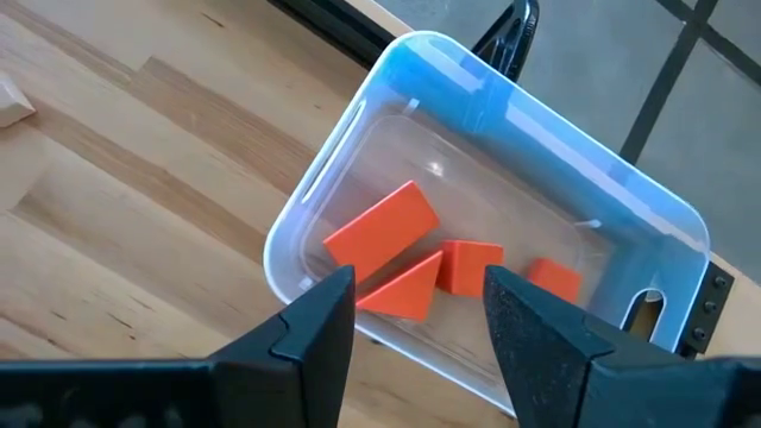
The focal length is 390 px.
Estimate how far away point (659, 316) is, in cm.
21.0
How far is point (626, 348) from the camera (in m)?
0.06
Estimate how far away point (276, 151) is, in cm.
23.9
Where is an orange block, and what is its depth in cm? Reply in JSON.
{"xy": [363, 245], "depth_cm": 21.3}
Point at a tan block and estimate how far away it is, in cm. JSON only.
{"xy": [17, 108], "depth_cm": 20.8}
